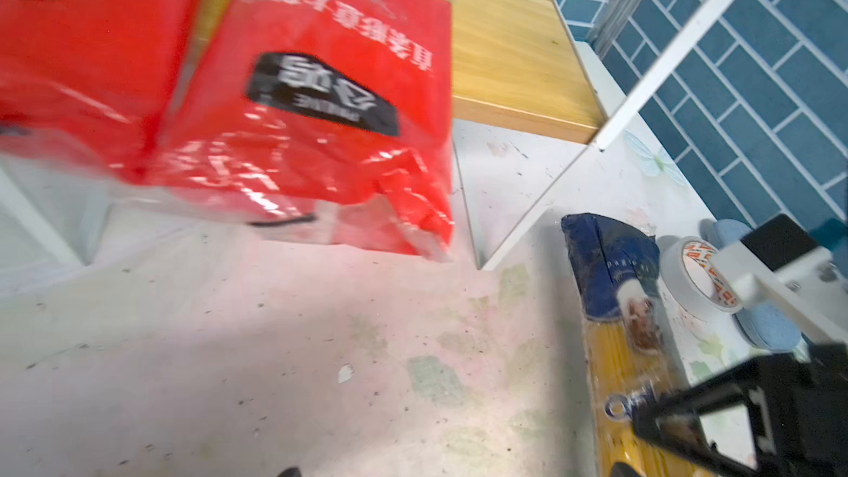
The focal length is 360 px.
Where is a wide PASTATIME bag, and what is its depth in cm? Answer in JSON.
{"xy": [303, 144], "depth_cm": 9.6}
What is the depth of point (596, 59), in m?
0.617
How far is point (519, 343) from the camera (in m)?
0.310
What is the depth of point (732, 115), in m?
0.526
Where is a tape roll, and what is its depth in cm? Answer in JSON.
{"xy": [696, 284], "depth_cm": 41.5}
